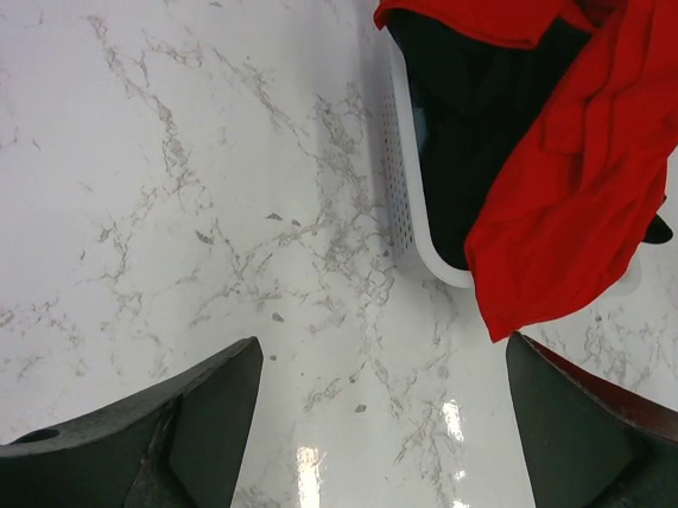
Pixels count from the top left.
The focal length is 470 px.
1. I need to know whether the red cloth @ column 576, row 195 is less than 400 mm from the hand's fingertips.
yes
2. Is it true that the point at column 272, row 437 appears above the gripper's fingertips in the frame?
no
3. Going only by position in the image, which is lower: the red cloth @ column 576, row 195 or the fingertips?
the fingertips
